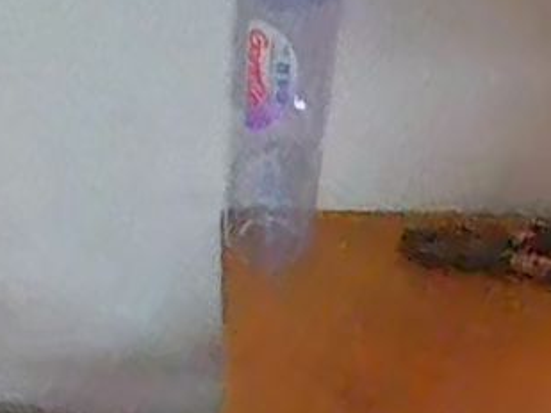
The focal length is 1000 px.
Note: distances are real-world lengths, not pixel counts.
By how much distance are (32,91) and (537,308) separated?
38.7 cm

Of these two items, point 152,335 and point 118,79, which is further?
point 152,335

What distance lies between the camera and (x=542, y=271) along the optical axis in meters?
0.71

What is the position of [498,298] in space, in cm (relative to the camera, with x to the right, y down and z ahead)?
(16.2, 6.7, 73.1)

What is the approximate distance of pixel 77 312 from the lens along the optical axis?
792mm

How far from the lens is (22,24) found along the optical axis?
638mm

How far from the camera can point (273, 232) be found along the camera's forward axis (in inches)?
28.30

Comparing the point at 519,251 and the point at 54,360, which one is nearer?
the point at 519,251

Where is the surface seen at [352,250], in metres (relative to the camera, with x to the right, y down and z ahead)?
(0.056, 0.032, 0.730)

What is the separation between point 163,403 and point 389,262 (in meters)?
0.26

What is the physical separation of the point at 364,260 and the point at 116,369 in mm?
245

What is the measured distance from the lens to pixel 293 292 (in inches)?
29.38

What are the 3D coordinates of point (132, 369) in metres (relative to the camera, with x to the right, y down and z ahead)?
(-0.120, 0.138, 0.838)

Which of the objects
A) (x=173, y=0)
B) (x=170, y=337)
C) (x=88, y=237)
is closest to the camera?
(x=173, y=0)

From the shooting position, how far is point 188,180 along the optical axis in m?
0.69

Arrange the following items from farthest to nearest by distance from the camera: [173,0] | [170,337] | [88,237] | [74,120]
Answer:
[170,337]
[88,237]
[74,120]
[173,0]

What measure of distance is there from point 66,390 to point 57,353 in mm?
47

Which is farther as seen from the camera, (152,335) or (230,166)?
(152,335)

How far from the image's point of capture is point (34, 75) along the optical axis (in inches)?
25.76

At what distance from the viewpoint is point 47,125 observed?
2.202 feet

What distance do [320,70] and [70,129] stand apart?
171 mm

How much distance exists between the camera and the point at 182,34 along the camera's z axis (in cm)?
61.3

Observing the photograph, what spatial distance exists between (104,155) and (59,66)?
68 millimetres
